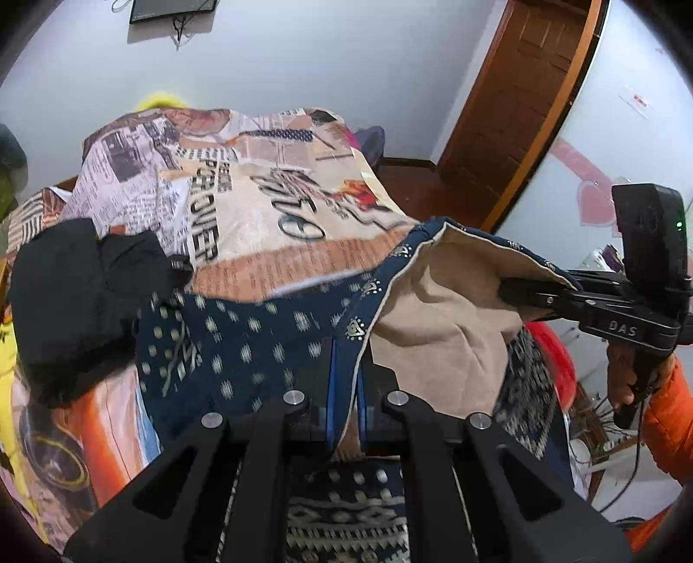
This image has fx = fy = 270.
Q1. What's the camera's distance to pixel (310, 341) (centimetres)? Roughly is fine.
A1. 25 cm.

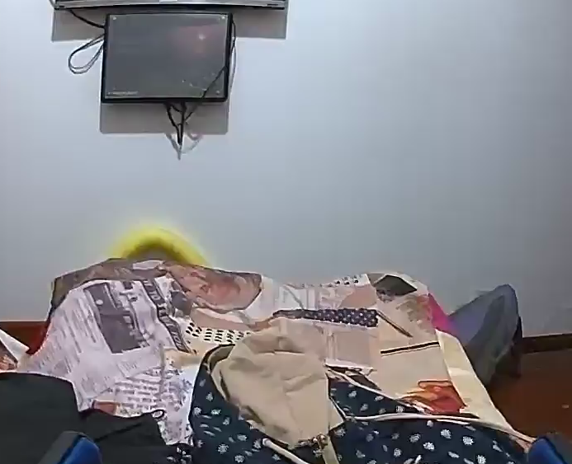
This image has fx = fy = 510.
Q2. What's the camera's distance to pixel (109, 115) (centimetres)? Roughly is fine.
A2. 150 cm.

